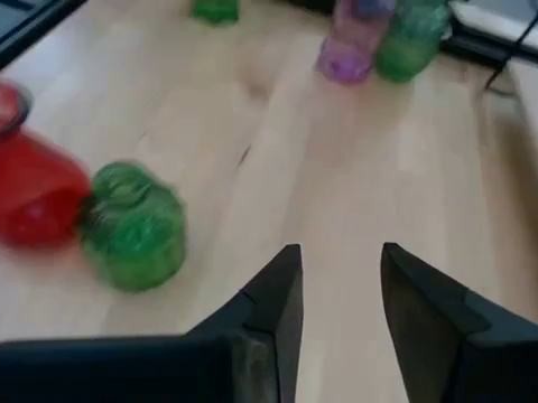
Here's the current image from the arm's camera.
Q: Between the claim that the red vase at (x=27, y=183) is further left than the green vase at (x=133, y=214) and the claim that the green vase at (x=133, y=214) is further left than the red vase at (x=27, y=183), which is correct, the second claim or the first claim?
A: The first claim.
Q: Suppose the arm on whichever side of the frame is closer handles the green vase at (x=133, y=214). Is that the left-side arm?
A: Yes.
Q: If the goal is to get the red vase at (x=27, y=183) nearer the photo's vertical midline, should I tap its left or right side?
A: Left.
